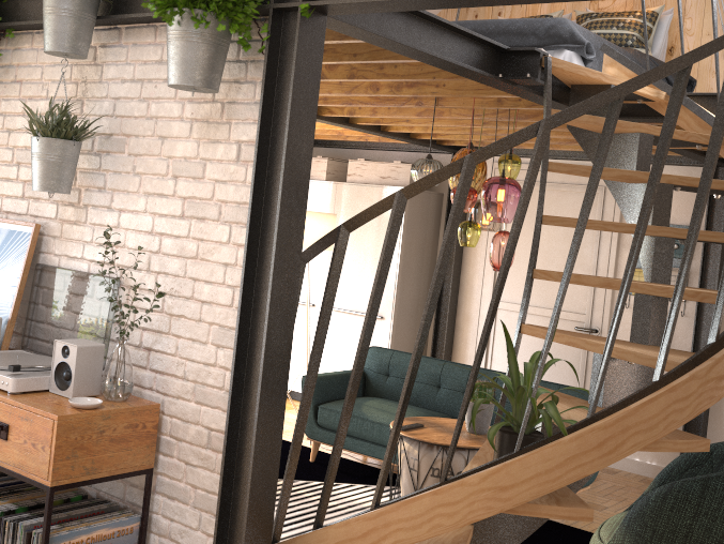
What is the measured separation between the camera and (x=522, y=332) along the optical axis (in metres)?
3.91

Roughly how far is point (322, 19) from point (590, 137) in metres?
1.79

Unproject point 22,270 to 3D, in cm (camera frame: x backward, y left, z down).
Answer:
(-387, 137, -1)

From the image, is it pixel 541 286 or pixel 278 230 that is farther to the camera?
pixel 541 286

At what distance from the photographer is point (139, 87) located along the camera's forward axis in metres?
3.60

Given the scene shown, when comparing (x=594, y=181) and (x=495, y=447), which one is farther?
(x=495, y=447)

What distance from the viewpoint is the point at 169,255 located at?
347cm

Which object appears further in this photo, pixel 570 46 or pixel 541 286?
pixel 541 286

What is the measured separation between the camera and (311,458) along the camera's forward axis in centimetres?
660

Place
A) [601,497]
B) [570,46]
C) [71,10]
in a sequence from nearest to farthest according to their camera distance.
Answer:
[71,10]
[570,46]
[601,497]

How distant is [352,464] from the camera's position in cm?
665

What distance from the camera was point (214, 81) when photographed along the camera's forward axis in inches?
123

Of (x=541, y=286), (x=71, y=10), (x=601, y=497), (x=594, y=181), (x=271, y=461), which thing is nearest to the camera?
(x=594, y=181)

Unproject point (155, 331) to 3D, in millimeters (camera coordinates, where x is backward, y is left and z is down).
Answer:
(-3505, 757, 216)

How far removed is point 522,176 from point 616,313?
4974mm

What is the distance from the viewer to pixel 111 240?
3.67 metres

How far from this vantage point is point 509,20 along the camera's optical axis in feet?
18.5

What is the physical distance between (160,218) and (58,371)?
25.6 inches

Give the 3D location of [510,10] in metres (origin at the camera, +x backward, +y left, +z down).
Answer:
(-7.92, -1.26, -2.22)

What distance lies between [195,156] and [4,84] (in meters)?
1.28

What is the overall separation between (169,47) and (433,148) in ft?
16.2

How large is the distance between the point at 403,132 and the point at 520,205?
13.8ft

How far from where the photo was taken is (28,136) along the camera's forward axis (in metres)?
4.02
